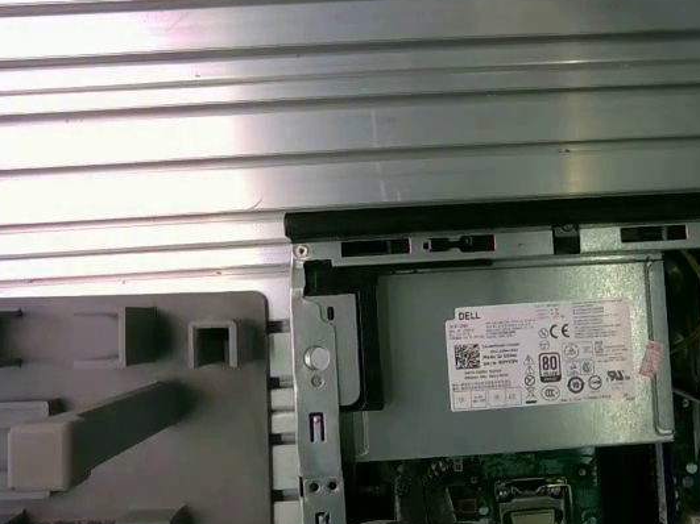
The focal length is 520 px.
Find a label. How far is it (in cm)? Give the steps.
Pixel: (517, 354)
Edge pixels: (448, 360), (630, 348)
Apparent span = sqrt((630 - 448)^2 + (360 - 348)^2) = 182 px
True span ≈ 7.6 cm
Depth = focal length * true span / apparent span = 520 * 7.6 / 182 = 21.7 cm
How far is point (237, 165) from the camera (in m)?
0.374
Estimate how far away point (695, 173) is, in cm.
37.9
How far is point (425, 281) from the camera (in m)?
0.214
